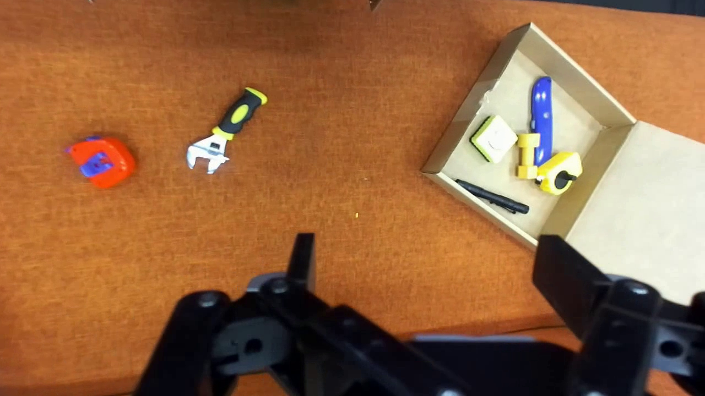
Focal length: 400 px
What's the actual width across the sponge in millimetres? Answer in a sentence. Answer: The physical width of the sponge comes out to 56mm.
Guess how far the sponge is from the lens. Report lengths in millimetres. Answer in a sentence. Answer: Measured from the camera, the sponge is 598mm away.
closest to cam between the red tape measure at (113, 165) and the open cardboard box? Answer in a sentence. Answer: Of the red tape measure at (113, 165) and the open cardboard box, the lower depth value goes to the red tape measure.
If I drew a straight line from the orange couch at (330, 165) to the yellow tape measure at (559, 171), how long would it be in millimetres? Answer in a sentence. Answer: The orange couch and the yellow tape measure at (559, 171) are 353mm apart.
